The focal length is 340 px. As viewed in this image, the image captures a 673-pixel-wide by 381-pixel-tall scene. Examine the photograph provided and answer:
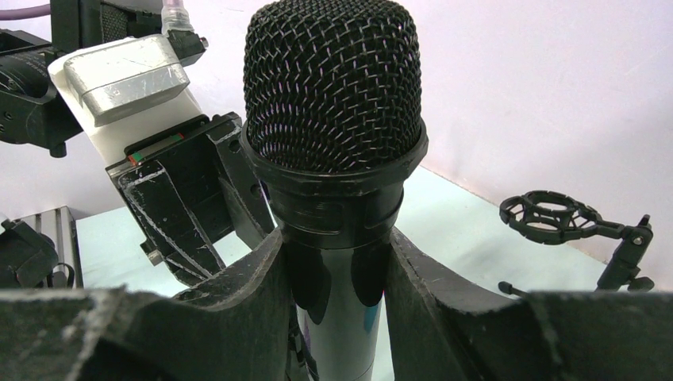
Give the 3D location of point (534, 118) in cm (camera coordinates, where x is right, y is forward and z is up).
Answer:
(35.2, 61.2, 13.3)

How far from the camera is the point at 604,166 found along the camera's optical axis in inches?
21.46

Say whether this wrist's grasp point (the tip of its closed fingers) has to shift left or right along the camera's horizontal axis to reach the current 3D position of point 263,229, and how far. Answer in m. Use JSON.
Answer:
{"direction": "left", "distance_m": 0.045}

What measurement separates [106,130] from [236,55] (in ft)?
2.033

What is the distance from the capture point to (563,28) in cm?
53.4

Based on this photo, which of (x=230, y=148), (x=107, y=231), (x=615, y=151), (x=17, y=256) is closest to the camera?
(x=230, y=148)

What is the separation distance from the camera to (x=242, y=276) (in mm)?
87

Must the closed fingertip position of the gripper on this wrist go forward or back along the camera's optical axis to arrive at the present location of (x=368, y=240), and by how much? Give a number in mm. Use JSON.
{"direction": "back", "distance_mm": 49}

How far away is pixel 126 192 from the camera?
6.83 inches

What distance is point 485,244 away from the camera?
60.1 centimetres

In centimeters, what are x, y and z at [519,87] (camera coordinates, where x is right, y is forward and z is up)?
(32.7, 61.5, 19.0)

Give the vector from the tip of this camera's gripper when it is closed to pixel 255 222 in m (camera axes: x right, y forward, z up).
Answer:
(-0.049, 0.055, -0.001)

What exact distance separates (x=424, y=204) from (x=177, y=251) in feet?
1.882

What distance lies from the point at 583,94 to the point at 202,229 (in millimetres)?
605

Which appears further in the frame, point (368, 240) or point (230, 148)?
point (230, 148)

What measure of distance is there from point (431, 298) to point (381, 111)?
1.68 inches

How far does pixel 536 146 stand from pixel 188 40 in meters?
0.636

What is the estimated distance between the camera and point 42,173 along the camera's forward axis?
2.031 feet

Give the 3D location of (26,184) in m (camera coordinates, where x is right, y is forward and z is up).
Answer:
(-0.568, 0.613, 0.014)

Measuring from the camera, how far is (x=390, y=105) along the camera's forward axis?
8.0cm

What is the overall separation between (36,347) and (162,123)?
0.587 feet

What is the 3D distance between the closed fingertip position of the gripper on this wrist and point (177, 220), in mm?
99

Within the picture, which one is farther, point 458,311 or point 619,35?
point 619,35

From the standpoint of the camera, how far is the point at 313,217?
9.2cm

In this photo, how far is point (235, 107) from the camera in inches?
30.35

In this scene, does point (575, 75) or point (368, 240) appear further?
point (575, 75)

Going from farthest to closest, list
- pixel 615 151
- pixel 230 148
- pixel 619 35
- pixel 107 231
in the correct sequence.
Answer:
1. pixel 107 231
2. pixel 615 151
3. pixel 619 35
4. pixel 230 148
